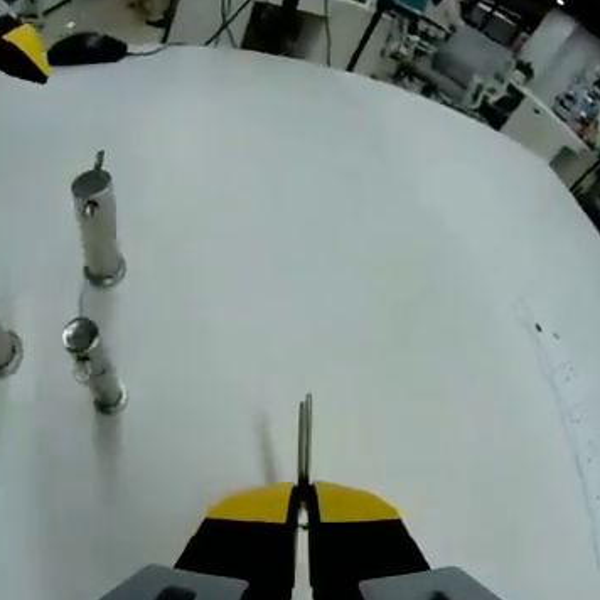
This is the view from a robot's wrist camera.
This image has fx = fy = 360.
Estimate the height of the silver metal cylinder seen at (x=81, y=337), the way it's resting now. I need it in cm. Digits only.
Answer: 6.5
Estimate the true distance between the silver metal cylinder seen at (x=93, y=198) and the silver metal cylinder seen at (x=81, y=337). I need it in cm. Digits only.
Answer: 6.6
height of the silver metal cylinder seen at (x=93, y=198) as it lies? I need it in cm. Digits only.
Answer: 6.5
